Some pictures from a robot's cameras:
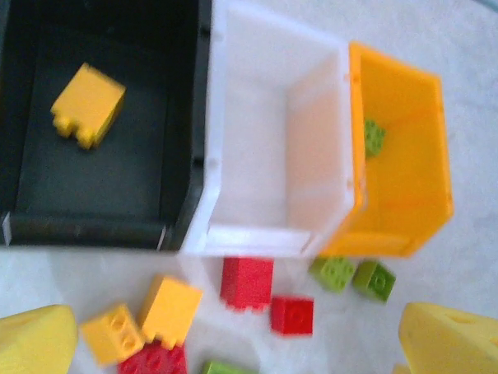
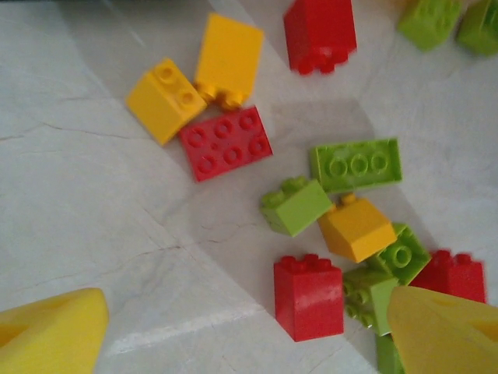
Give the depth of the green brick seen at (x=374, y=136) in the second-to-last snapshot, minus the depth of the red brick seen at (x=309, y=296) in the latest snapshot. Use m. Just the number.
0.170
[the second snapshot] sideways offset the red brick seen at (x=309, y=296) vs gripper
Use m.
right by 0.036
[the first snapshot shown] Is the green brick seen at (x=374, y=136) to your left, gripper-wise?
No.
